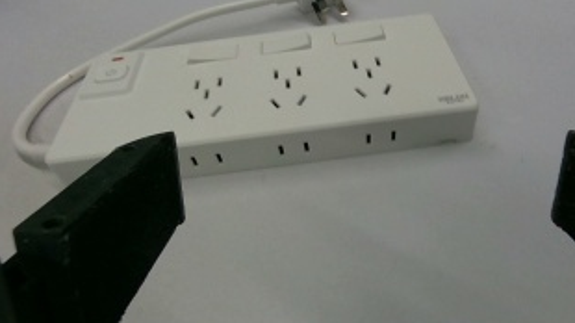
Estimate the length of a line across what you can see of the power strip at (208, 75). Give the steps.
Real size ≈ 25.4 cm
Edge pixels: (34, 99), (446, 44)
Size in pixels = √((446 − 34)² + (99 − 44)²) = 416 px
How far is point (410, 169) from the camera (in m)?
0.199
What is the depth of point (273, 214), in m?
0.188
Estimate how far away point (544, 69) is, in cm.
24.2
